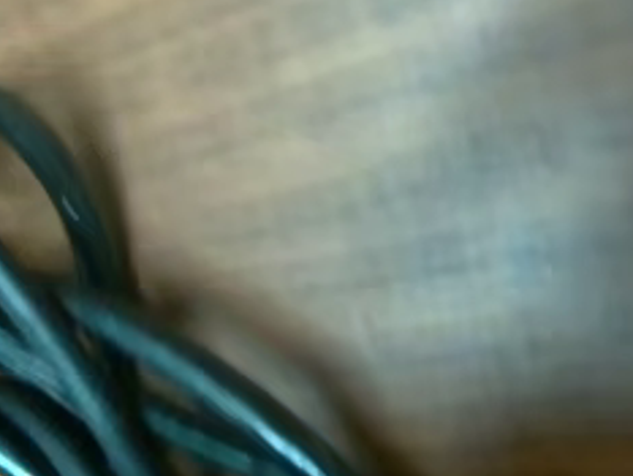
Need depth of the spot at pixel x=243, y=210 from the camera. 8.8 centimeters.
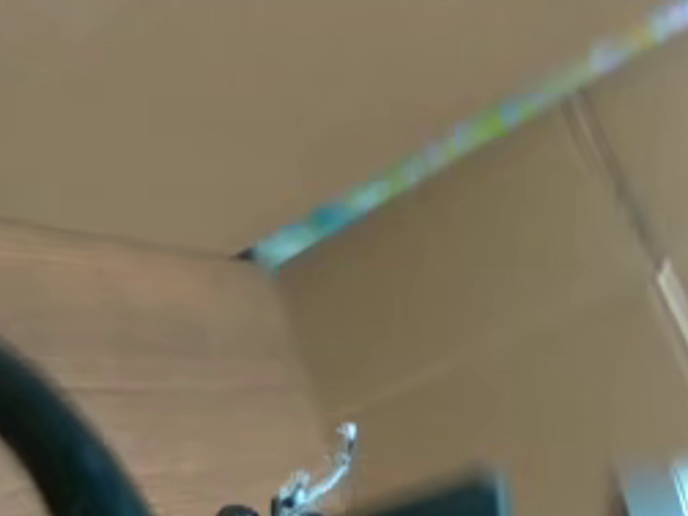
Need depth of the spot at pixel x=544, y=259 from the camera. 98.3 centimeters.
